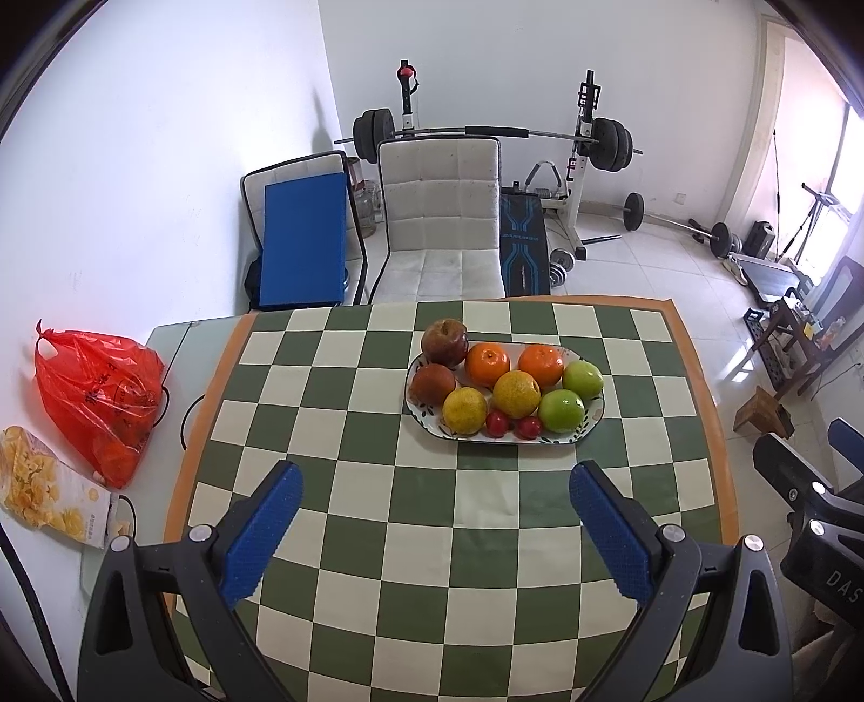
Would the brownish fruit at pixel (445, 337) make it through a 30 mm-wide passage?
No
Range to the brownish fruit at pixel (445, 337)?
434 mm
